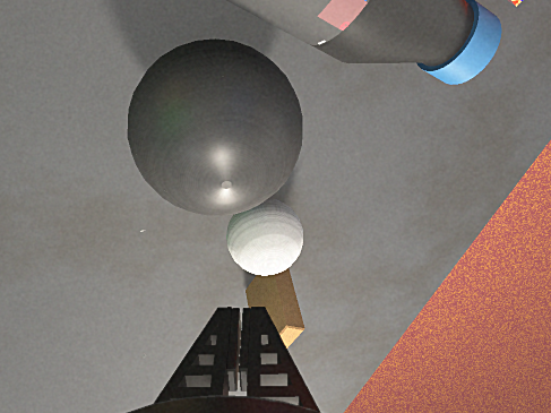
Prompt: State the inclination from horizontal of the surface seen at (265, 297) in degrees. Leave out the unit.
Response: 90

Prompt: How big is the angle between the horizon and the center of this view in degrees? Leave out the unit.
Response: 46

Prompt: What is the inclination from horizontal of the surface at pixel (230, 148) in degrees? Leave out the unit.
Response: 23

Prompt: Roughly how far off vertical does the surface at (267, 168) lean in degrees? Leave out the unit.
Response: 65

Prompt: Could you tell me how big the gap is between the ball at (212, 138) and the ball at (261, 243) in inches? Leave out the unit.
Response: 1.1

